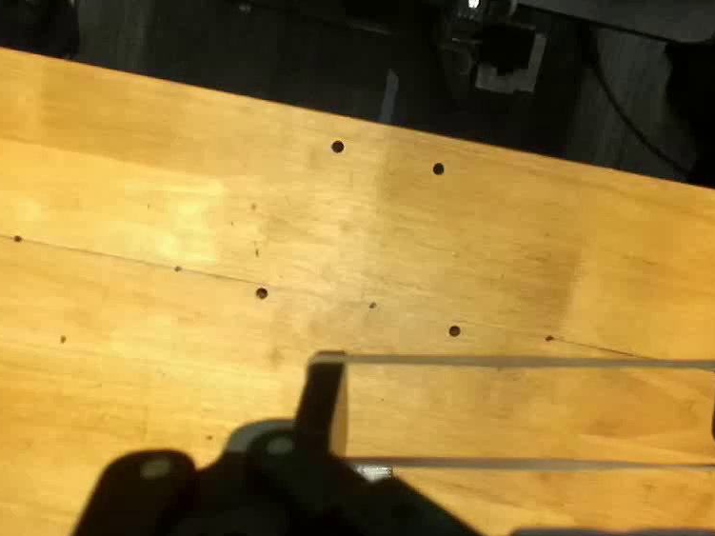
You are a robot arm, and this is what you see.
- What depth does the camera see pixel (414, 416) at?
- Approx. 58.6 cm
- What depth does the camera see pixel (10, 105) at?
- Approx. 55.2 cm
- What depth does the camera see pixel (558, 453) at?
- Approx. 58.5 cm
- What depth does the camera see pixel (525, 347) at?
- Approx. 56.6 cm
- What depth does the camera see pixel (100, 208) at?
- Approx. 56.5 cm
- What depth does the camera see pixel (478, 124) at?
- Approx. 137.8 cm
